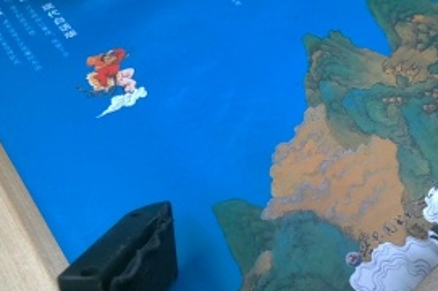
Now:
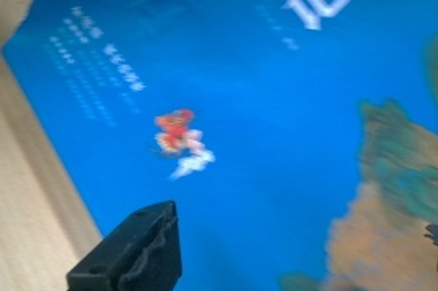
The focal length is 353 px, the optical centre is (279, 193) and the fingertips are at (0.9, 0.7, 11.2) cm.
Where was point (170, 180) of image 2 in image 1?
[99, 118]
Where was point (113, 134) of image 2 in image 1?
[40, 79]
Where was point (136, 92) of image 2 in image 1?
[68, 39]
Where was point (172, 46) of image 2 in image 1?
out of view
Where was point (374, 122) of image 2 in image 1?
[317, 50]
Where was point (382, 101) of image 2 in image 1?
[324, 31]
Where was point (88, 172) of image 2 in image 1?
[10, 118]
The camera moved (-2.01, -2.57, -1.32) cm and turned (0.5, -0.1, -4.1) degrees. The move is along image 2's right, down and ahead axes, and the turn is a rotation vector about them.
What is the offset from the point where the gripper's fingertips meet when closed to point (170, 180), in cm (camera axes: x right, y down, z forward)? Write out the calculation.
Same point in image 1: (99, 118)
Lens distortion: small
Corrected for the turn = (99, 118) rotated by (-0.5, 0.1, 4.1) degrees = (106, 109)
Disparity in y = 109 - 180 = -71 px
Pixels from centre = 109 - 193 = -84 px
Depth = (focal length * move down - pixels from centre * move ahead) / disparity = (353 * (-2.57) - (-84) * (-1.32)) / (-71) = (-907.21 - 110.88) / (-71) = -1018.09 / (-71) = 14.3 cm
Right of the camera = (x - centre x) * depth / focal length = (170 - 279) * 14.3 / 353 = -4.4 cm
Down from the camera = (y - centre y) * depth / focal length = (180 - 193) * 14.3 / 353 = -0.5 cm
From the fingertips = (right, down, depth) - fingertips = (-4.4, -0.5, 14.3) - (0.9, 0.7, 11.2) = (-5.3, -1.2, 3.1) cm
Between the fingers? no
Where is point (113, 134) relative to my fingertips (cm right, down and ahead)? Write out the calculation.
Same point in image 1: (40, 79)
Lens distortion: small
Corrected for the turn = (40, 79) rotated by (-0.5, 0.1, 4.1) degrees = (50, 66)
Disparity in y = 66 - 134 = -68 px
Pixels from centre = 66 - 193 = -127 px
Depth = (focal length * move down - pixels from centre * move ahead) / disparity = (353 * (-2.57) - (-127) * (-1.32)) / (-68) = (-907.21 - 167.64) / (-68) = -1074.85 / (-68) = 15.8 cm
Right of the camera = (x - centre x) * depth / focal length = (113 - 279) * 15.8 / 353 = -7.4 cm
Down from the camera = (y - centre y) * depth / focal length = (134 - 193) * 15.8 / 353 = -2.6 cm
From the fingertips = (right, down, depth) - fingertips = (-7.4, -2.6, 15.8) - (0.9, 0.7, 11.2) = (-8.3, -3.3, 4.6) cm
Between the fingers? no
